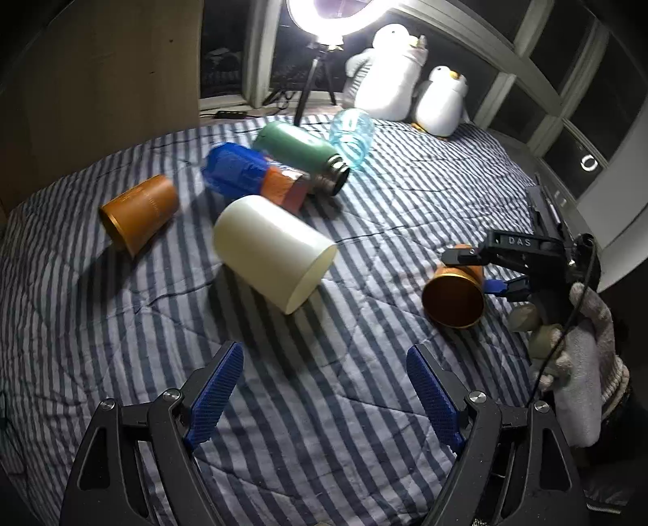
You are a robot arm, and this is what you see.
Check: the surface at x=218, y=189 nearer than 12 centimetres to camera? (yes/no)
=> No
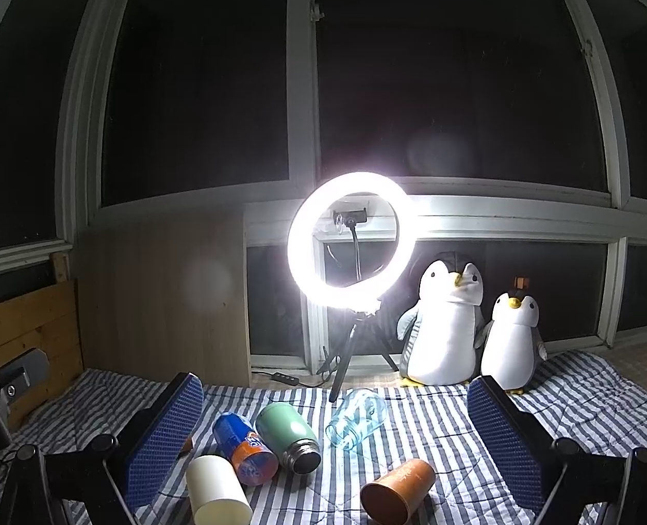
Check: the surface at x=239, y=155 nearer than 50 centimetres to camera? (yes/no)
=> No
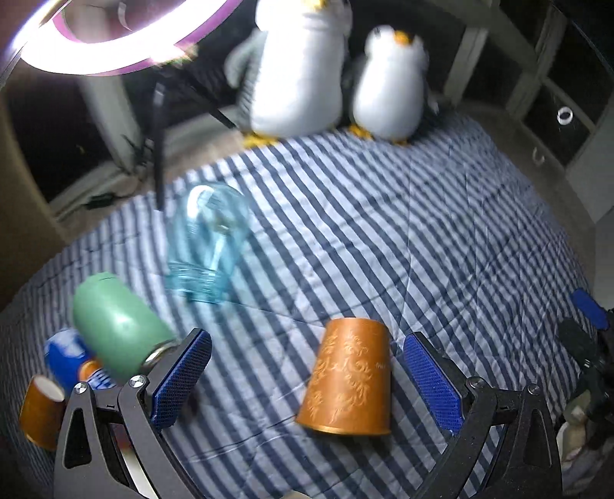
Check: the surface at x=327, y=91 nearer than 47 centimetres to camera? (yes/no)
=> Yes
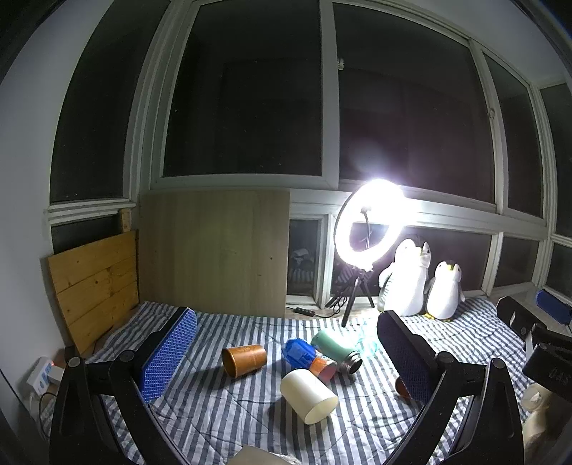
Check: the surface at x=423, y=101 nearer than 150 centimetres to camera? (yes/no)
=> Yes
